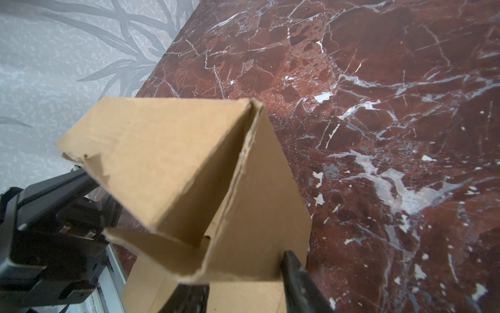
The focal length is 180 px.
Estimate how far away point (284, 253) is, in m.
0.096
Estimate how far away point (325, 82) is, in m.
0.234
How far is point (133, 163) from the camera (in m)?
0.072
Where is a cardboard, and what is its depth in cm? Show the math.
Pixel: (188, 160)
Edge pixels: (182, 282), (185, 99)
Apparent size = √((185 − 182)² + (282 − 99)²) = 183 px
True size ≈ 6.5 cm
Depth = focal length × true size ÷ apparent size = 180 × 6.5 ÷ 183 = 6.4 cm
